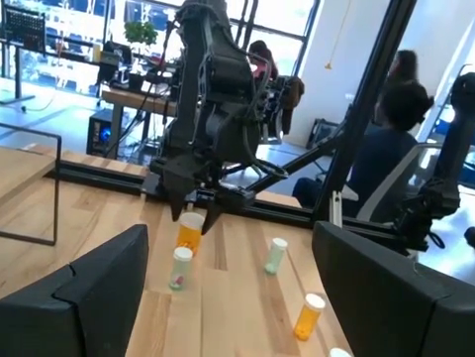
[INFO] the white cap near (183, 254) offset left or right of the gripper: Left by 3.6 centimetres
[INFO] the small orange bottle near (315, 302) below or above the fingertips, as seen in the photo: Below
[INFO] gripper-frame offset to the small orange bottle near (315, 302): Right by 14.0 centimetres, down by 23.9 centimetres, forward by 24.7 centimetres
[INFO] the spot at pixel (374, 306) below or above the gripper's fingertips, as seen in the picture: Below
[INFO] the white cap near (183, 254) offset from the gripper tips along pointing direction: 29.8 centimetres
